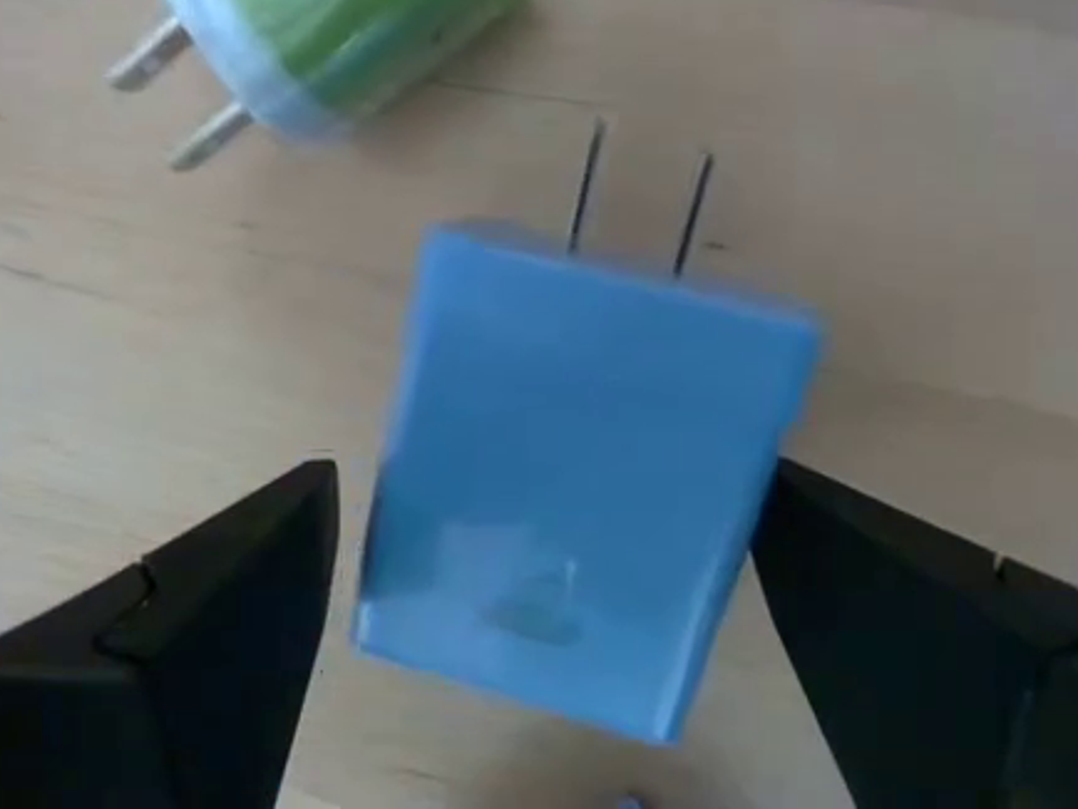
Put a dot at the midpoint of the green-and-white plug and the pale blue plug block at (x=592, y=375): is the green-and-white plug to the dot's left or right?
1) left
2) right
1)

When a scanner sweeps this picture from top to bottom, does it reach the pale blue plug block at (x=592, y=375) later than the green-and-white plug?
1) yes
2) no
1)

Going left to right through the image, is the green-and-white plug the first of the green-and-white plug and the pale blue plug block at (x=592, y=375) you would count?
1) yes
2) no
1)

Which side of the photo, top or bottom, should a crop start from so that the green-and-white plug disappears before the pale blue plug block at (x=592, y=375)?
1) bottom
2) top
2)

